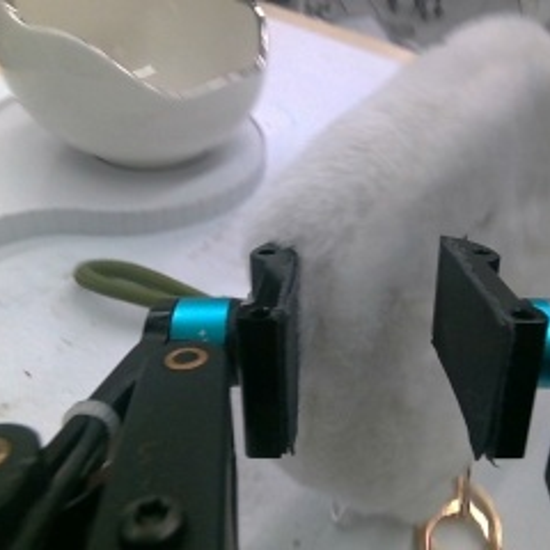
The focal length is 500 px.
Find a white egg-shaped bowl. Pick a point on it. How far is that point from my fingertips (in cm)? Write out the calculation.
Where the fingertips would meet: pixel (368, 308), depth ≈ 11.4 cm
White egg-shaped bowl: pixel (131, 53), depth ≈ 30.6 cm
Ahead = object depth − fingertip depth = 30.6 − 11.4 = 19.2 cm
Right of the fingertips ≈ -13.0 cm
Down from the fingertips ≈ -14.4 cm
Straight-line distance = √(ahead² + right² + down²) = √(19.2² + (-13.0)² + (-14.4)²) = 27.3 cm
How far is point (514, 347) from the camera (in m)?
0.07
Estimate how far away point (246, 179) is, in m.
0.29
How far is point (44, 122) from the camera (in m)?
0.25
